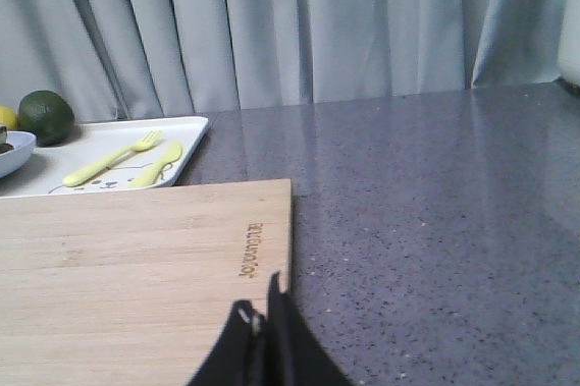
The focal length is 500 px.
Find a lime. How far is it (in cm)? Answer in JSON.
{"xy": [46, 114], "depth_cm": 63.6}
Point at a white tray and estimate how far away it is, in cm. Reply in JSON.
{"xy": [39, 177], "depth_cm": 54.0}
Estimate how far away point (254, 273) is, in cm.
28.8
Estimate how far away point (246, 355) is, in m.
0.087
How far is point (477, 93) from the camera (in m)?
0.716
